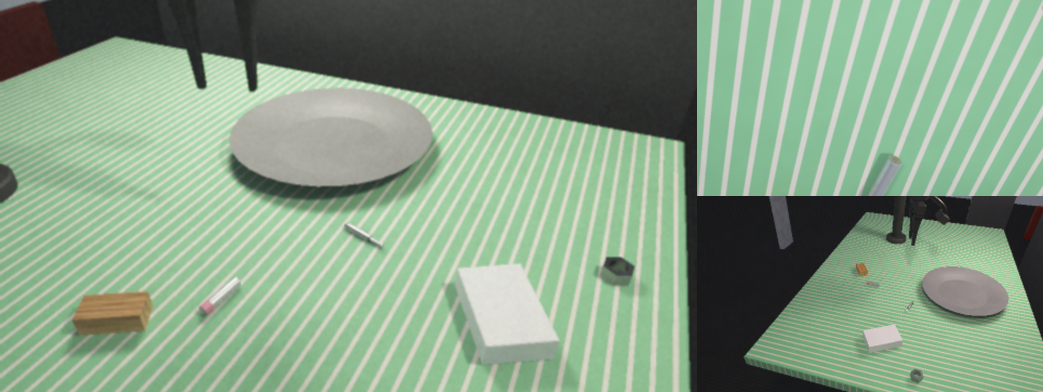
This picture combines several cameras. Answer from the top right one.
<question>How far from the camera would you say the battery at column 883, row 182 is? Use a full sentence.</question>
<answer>The image puts the battery at column 883, row 182 at a depth of 10.8 in.</answer>
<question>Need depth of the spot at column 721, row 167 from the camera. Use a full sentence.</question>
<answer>The camera is separated from the spot at column 721, row 167 by 11.2 in.</answer>
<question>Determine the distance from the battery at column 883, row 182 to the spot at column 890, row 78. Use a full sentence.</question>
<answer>The segment joining the battery at column 883, row 182 and the spot at column 890, row 78 has a length of 2.9 in.</answer>
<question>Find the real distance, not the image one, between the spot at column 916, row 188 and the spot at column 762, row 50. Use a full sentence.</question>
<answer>distance from the spot at column 916, row 188 to the spot at column 762, row 50 is roughly 5.7 in</answer>
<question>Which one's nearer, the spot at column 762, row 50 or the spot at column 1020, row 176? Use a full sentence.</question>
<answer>Between the spot at column 1020, row 176 and the spot at column 762, row 50, the nearer to the camera turns out to be the spot at column 762, row 50.</answer>
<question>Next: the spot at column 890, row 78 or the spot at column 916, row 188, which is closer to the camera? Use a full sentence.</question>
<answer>Between the spot at column 890, row 78 and the spot at column 916, row 188, the one more in the foreground is the spot at column 890, row 78.</answer>
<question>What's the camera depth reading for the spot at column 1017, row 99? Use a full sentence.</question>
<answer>The camera depth at the spot at column 1017, row 99 is 10.1 in.</answer>
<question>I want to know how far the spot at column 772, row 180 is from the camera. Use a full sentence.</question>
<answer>The distance from the camera to the spot at column 772, row 180 comes out to 11.4 in.</answer>
